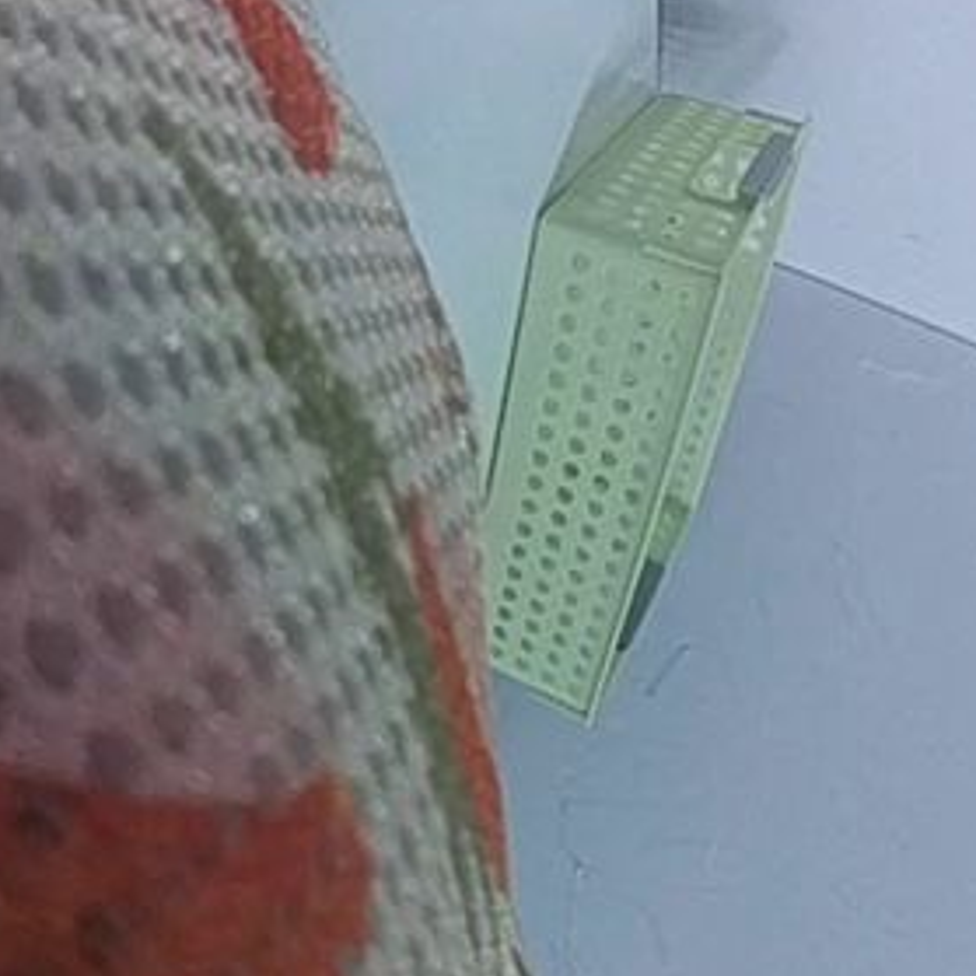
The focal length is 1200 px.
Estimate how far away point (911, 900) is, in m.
0.70
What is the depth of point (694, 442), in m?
0.73
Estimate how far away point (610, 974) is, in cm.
72.0
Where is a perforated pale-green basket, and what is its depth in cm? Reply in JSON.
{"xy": [655, 253], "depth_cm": 45.5}
